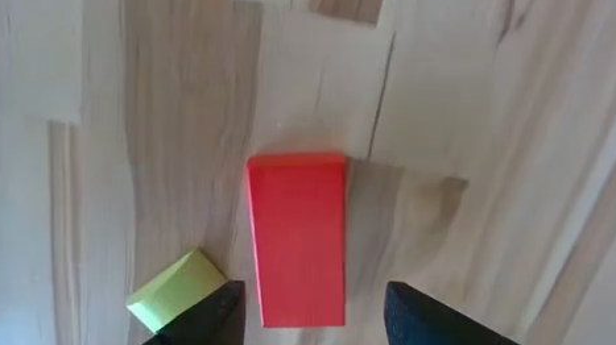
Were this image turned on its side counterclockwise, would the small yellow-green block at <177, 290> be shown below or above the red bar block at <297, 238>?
Below.
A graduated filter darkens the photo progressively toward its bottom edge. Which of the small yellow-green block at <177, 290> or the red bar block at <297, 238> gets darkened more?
The small yellow-green block.
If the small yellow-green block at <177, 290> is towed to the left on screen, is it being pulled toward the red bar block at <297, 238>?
No.
